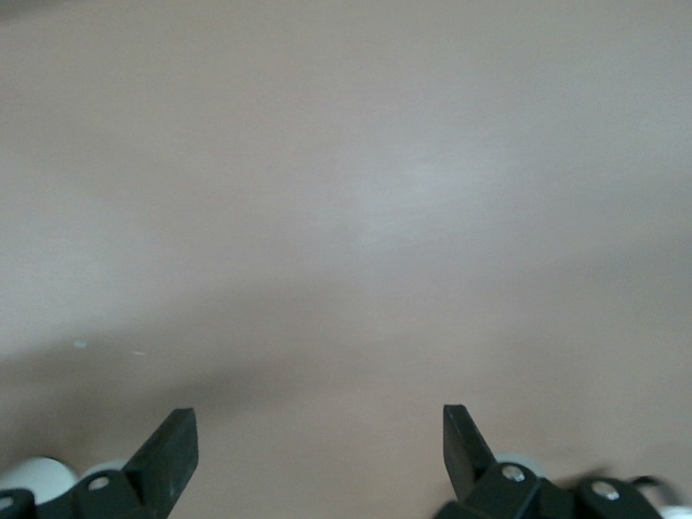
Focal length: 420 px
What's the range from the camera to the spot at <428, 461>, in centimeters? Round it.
I'd say 48 cm.
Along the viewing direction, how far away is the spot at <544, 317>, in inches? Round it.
It's 19 in away.
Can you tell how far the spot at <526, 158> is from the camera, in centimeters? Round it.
Its depth is about 46 cm.
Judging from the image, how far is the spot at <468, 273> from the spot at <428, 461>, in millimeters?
About 220 mm.
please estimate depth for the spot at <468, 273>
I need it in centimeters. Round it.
I'd estimate 47 cm.
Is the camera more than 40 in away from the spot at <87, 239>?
no
